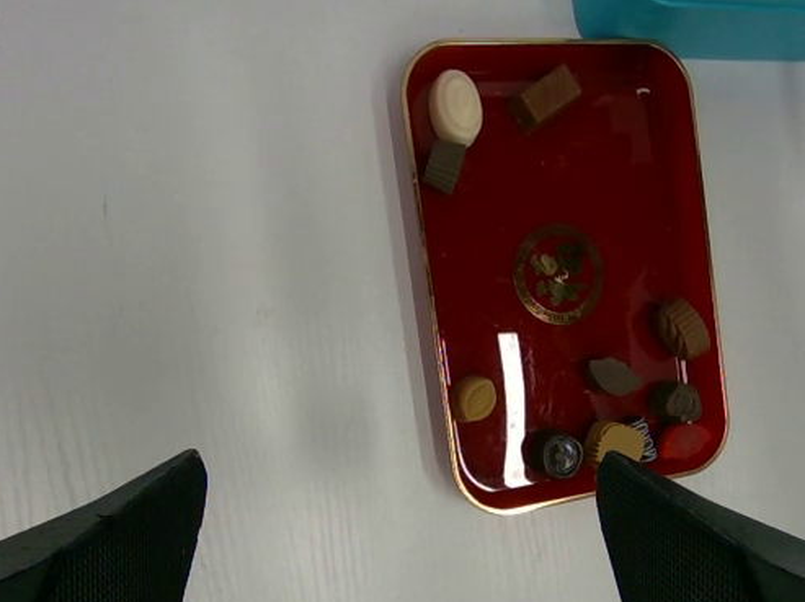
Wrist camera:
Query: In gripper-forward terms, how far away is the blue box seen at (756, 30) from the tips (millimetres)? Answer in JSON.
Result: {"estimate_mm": 291}
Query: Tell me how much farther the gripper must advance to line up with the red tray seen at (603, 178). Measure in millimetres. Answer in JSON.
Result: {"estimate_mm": 239}
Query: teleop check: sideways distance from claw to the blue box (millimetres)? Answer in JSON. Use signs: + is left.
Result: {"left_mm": -193}
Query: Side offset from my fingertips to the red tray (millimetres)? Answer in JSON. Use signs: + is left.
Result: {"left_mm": -111}
